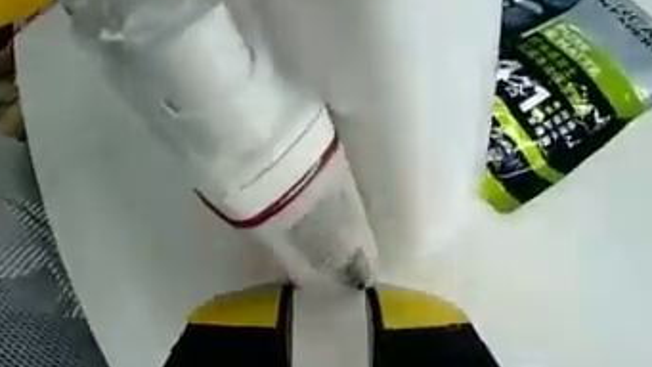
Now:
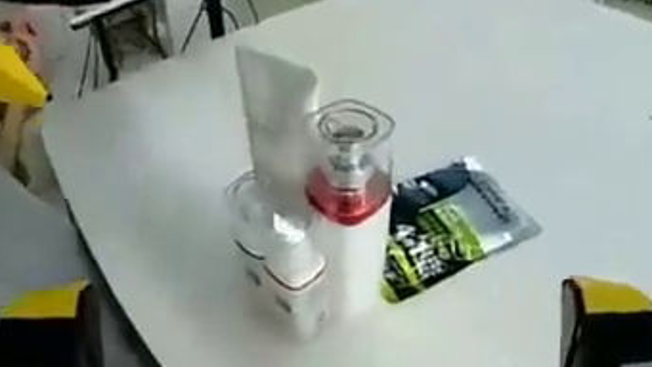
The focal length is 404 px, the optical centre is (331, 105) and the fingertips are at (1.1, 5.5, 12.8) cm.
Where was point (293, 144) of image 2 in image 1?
out of view
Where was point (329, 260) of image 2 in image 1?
[338, 107]
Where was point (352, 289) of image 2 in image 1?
[423, 168]
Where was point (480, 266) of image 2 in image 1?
[639, 128]
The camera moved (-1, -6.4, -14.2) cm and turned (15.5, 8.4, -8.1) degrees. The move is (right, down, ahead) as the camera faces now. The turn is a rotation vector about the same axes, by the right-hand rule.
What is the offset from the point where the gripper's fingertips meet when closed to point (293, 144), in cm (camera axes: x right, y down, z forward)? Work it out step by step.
Same point in image 1: out of view, so can't triangulate
Depth ~ 21.1 cm
Right of the camera = (x - centre x) * depth / focal length = (293 - 331) * 21.1 / 404 = -2.0 cm
Down from the camera = (y - centre y) * depth / focal length = (144 - 105) * 21.1 / 404 = 2.0 cm
From the fingertips = (right, down, depth) - fingertips = (-2.0, 2.0, 21.1) - (1.1, 5.5, 12.8) = (-3.1, -3.5, 8.3) cm
Between the fingers? no
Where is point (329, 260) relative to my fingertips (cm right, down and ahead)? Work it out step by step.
Same point in image 1: (338, 107)
Lens distortion: small
Without the rotation = (338, 107) rotated by (-15.5, -8.4, 8.1) degrees = (269, 216)
Parallax in x = 269 - 329 = -60 px
Pixels from centre = 269 - 331 = -62 px
Depth = (focal length * move right - pixels from centre * move ahead) / parallax = (404 * (-1) - (-62) * (-14.2)) / (-60) = (-404 - 880.4) / (-60) = -1284.4 / (-60) = 21.4 cm
Right of the camera ~ -0.1 cm
Down from the camera ~ 8.7 cm
From the fingertips = (right, down, depth) - fingertips = (-0.1, 8.7, 21.4) - (1.1, 5.5, 12.8) = (-1.2, 3.2, 8.6) cm
Between the fingers? no
